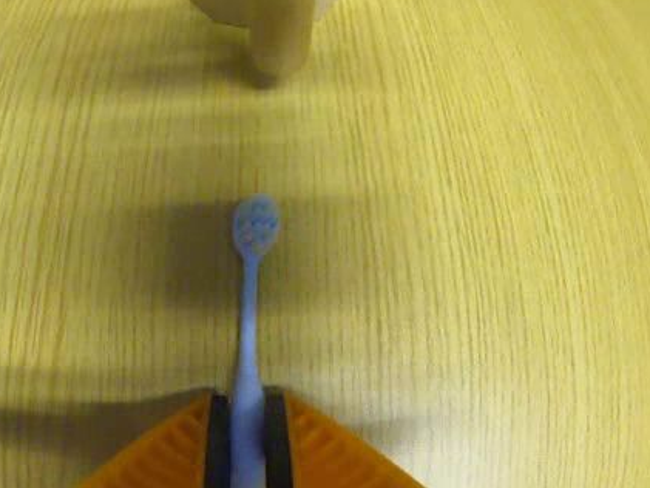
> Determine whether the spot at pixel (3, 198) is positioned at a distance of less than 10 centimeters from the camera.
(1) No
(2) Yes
1
